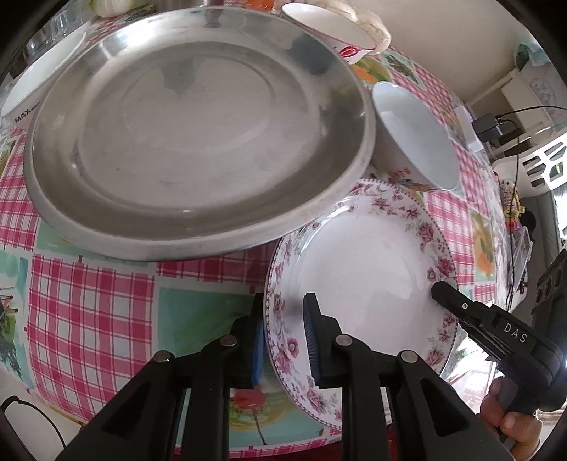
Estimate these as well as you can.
Question: How far away from the viewer does the floral plate located at <361, 269> sit?
Answer: ~14.9 centimeters

Question: How much distance separates the camera from the large steel plate located at <198, 135>?
Answer: ~11.0 centimeters

Question: Looking at this photo, what's the depth of the spot at pixel <150, 273>?
Answer: ~11.5 centimeters

Question: Which is closest to the camera between the spot at pixel <338, 257> and the spot at pixel <187, 151>?
Answer: the spot at pixel <187, 151>

Question: depth check: the spot at pixel <435, 270> vs the spot at pixel <112, 162>, which is farther
Answer: the spot at pixel <435, 270>

Question: Depth reading at the spot at pixel <120, 132>?
Answer: ~9.3 centimeters

